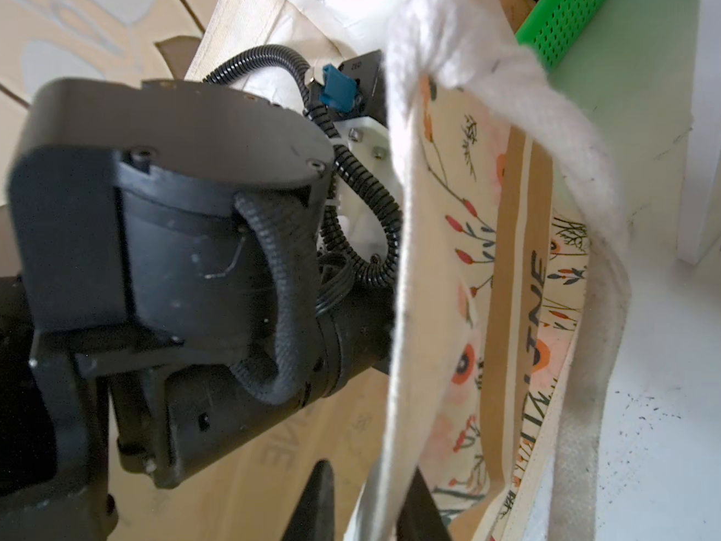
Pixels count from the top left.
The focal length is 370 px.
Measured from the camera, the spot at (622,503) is 23.6 cm away.
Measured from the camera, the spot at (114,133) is 7.7 cm away.
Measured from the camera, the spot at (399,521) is 6.9 cm away.
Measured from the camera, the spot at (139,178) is 7.6 cm away.
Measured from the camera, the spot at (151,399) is 10.9 cm away.
